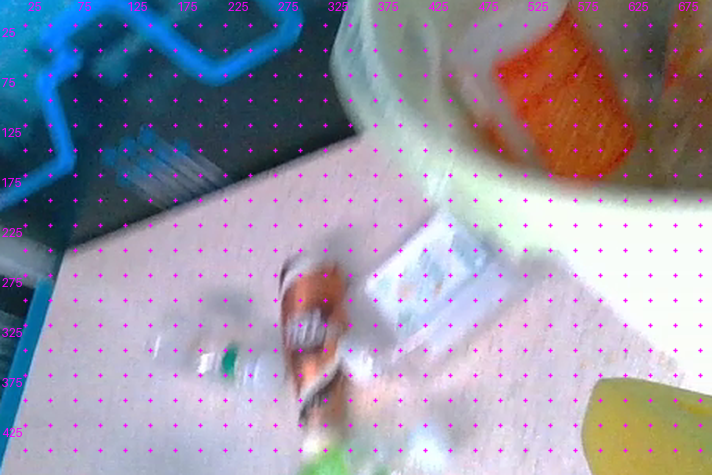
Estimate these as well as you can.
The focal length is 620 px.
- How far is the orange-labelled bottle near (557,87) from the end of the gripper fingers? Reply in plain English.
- Around 0.218 meters to the orange-labelled bottle near (557,87).
